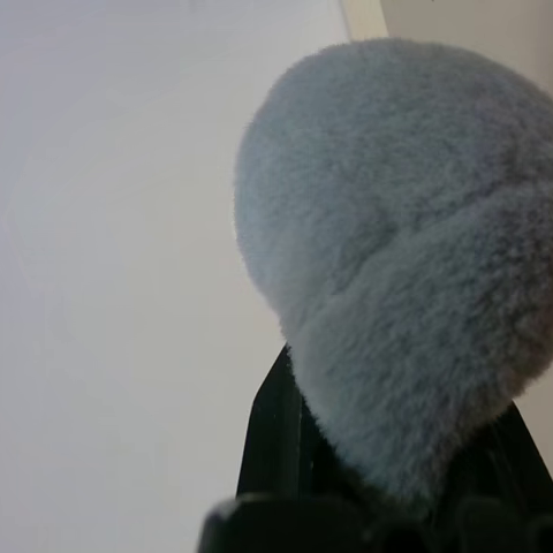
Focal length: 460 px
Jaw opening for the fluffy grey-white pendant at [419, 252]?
0.059 m.
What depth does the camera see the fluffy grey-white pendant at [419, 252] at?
0.057 m.
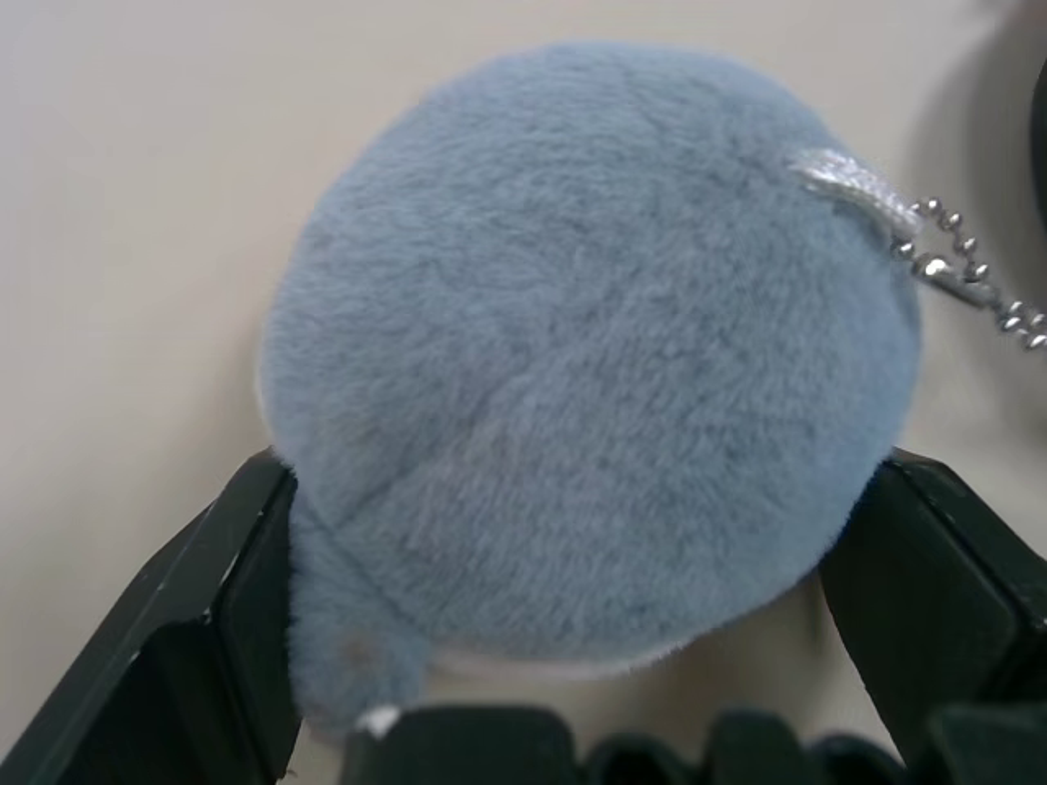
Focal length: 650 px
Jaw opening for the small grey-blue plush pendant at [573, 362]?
0.076 m.
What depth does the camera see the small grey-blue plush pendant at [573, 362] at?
0.065 m.
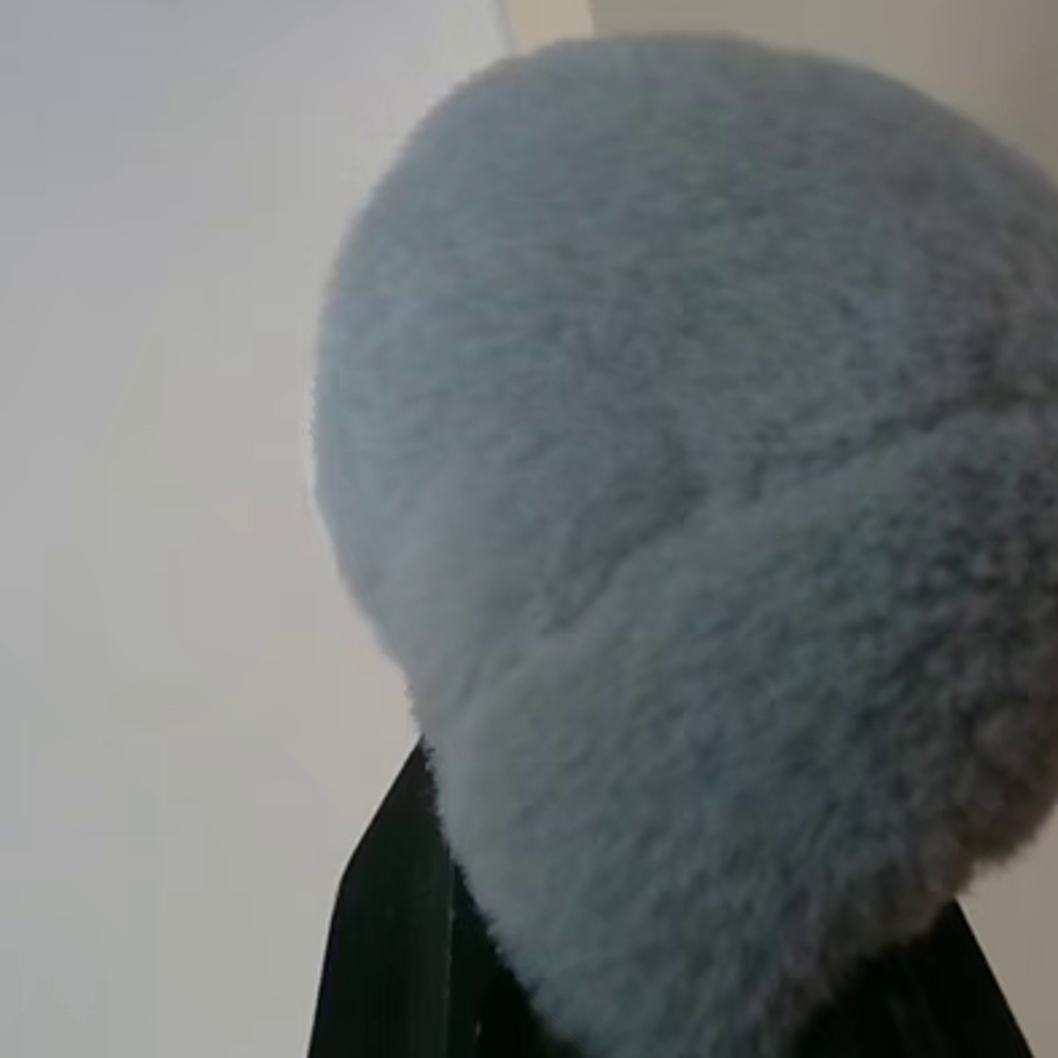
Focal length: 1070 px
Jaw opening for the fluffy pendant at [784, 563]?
0.061 m.
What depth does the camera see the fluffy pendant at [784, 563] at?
0.057 m.
